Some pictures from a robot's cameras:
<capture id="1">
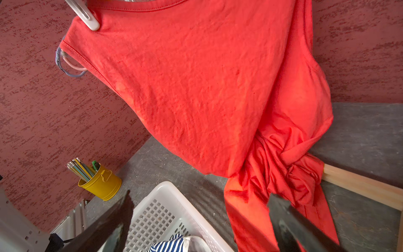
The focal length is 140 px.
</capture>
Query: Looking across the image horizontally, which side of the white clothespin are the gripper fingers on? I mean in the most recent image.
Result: right
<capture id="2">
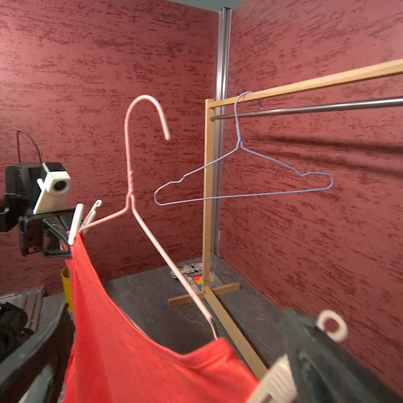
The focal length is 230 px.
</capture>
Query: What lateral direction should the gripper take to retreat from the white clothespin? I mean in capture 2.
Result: right
